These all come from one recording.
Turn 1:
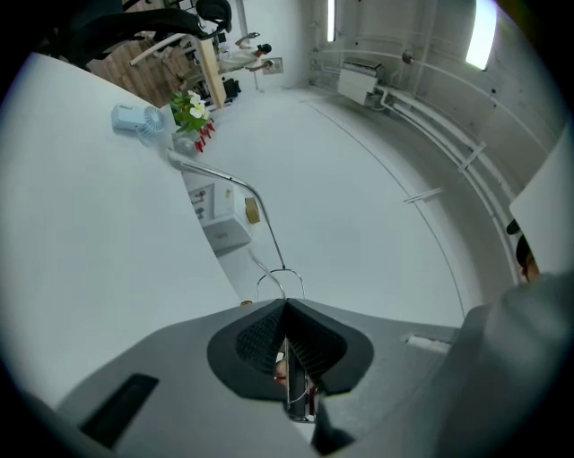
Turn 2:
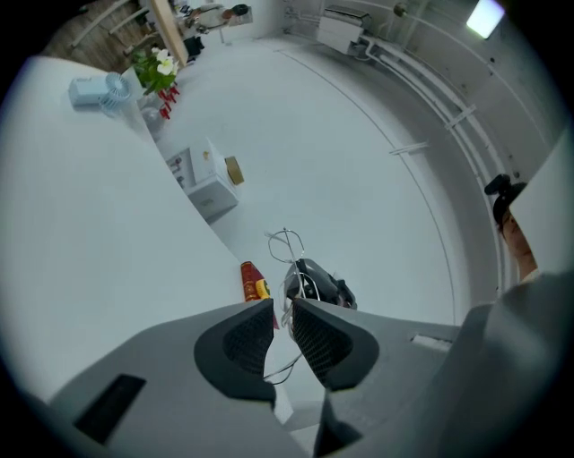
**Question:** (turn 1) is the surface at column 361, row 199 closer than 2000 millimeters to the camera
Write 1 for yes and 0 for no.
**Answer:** 1

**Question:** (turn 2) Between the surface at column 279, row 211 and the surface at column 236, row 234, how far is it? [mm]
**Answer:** 297 millimeters

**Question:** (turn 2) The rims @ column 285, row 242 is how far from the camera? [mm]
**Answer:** 772 millimeters

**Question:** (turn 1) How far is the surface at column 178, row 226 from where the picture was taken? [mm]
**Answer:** 311 millimeters

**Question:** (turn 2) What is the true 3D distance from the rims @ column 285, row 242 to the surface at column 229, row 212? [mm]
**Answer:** 391 millimeters

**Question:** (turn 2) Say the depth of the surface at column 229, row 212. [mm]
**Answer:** 795 millimeters

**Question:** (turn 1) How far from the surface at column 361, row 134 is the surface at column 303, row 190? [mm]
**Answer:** 1409 millimeters

